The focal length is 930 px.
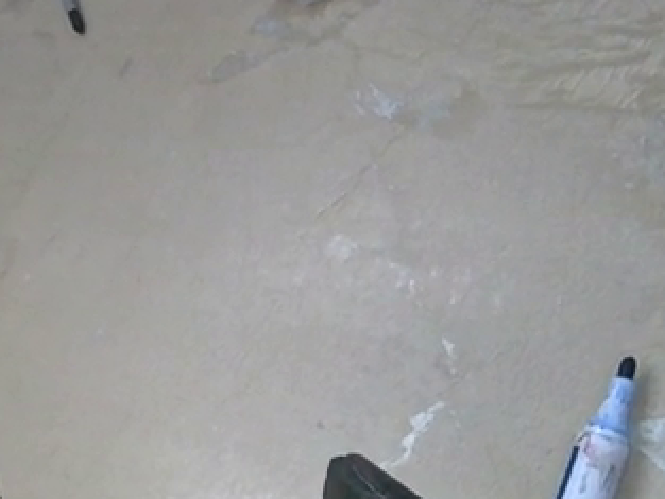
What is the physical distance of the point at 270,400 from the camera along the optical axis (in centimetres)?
34.4

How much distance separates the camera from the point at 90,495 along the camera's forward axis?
359mm

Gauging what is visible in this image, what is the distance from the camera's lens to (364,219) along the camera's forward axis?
1.180 feet

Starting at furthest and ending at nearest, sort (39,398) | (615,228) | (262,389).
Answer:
(39,398) > (262,389) > (615,228)

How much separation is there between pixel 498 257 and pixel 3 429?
0.733 feet

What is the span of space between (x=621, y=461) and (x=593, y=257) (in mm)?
70

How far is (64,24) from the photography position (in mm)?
480

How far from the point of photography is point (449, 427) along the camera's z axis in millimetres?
314

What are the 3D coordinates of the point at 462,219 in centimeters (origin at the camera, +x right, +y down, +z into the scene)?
(4.5, -1.0, 34.4)

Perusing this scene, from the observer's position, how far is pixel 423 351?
329 millimetres

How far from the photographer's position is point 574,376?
1.004ft

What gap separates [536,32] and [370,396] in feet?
0.49

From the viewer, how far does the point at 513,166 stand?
0.34m

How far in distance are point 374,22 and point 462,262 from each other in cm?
11.8

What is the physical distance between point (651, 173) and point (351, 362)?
117mm

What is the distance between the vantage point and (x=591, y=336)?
1.015ft

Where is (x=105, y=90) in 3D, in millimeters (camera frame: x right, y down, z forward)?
(-112, -78, 448)

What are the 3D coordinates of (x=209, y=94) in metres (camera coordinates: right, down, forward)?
(-0.057, -0.070, 0.419)

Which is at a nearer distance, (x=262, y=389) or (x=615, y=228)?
(x=615, y=228)

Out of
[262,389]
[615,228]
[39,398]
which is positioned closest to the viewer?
[615,228]

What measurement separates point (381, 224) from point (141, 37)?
0.17 m

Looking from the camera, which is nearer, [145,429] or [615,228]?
[615,228]

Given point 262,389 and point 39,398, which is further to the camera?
point 39,398
